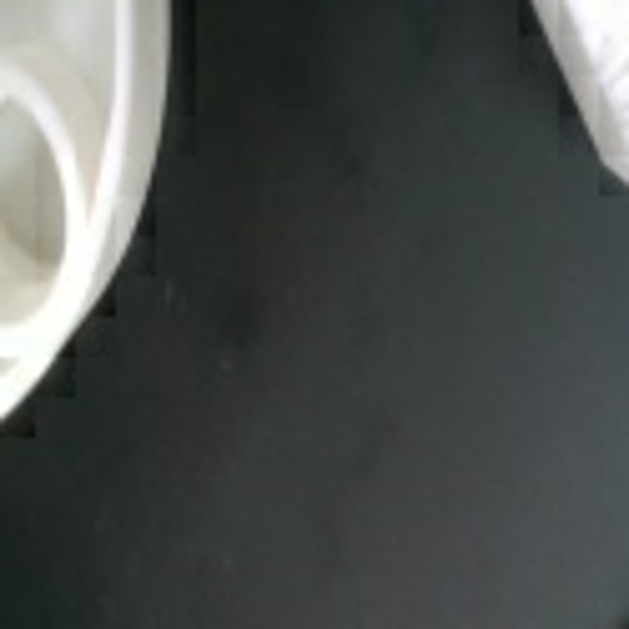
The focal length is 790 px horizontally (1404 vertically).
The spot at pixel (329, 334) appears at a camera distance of 7 in.
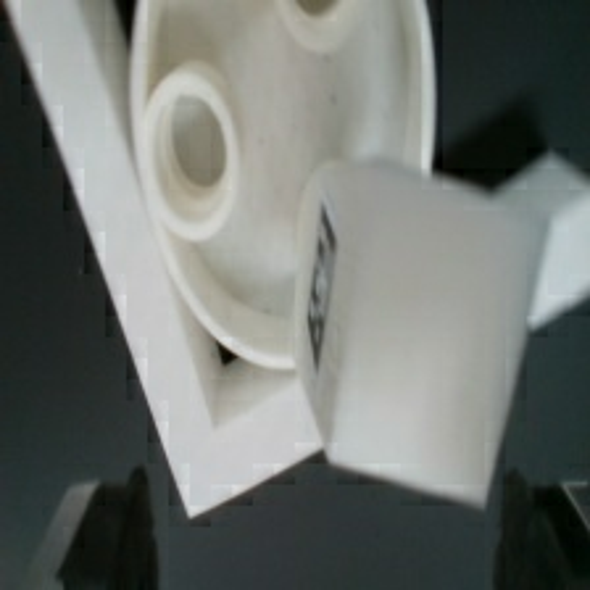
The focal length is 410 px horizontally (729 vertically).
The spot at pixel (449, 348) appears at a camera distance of 3 in.
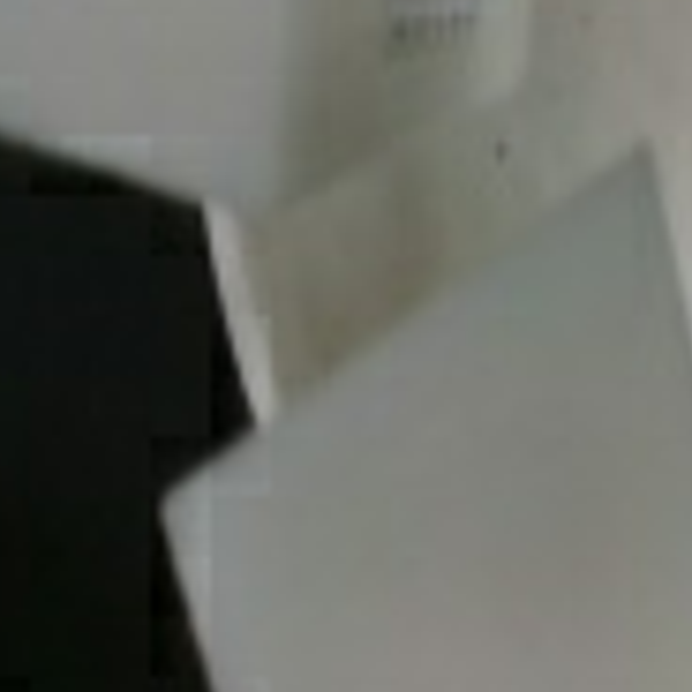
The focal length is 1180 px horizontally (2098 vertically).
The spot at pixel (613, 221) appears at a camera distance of 3 in.
